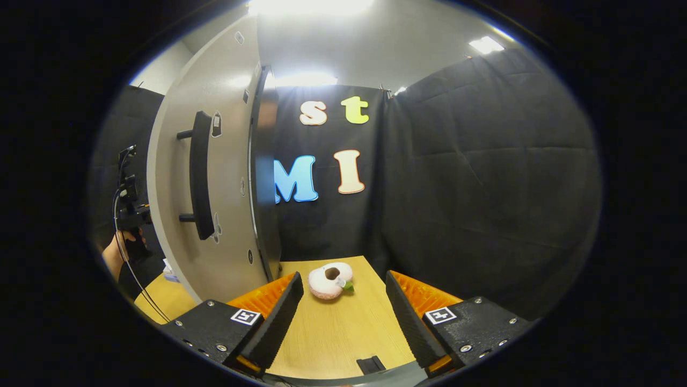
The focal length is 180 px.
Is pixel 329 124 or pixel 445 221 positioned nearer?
pixel 445 221

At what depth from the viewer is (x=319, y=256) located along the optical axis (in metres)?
1.015

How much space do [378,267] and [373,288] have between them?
19.25 inches

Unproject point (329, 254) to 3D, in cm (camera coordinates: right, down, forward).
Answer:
(-9.5, 40.4, 102.3)

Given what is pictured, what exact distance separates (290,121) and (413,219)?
1.016m

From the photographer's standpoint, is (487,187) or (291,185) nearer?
(487,187)

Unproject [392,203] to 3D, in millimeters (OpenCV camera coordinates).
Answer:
(288, 42, 996)

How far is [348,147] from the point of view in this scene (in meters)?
1.048

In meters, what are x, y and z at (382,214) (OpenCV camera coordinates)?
(0.245, 0.118, 1.066)

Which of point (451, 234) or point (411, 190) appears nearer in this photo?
point (451, 234)

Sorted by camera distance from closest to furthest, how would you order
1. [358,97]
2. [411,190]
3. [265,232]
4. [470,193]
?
[265,232] → [470,193] → [411,190] → [358,97]

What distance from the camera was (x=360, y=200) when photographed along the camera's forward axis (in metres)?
1.048

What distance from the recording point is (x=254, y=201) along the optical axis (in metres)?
0.403

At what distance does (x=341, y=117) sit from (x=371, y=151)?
13.48 inches

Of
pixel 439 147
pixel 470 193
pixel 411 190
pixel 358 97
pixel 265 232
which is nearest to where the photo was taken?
pixel 265 232

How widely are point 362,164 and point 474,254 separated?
85.3cm

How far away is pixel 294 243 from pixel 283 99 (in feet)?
3.692

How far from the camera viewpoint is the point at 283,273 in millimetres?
720

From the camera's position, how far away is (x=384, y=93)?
3.650 feet

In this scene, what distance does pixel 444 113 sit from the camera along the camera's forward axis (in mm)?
659

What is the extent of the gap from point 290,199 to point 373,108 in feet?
3.061

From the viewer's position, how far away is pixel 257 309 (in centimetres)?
7.8

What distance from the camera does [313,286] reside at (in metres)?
0.526
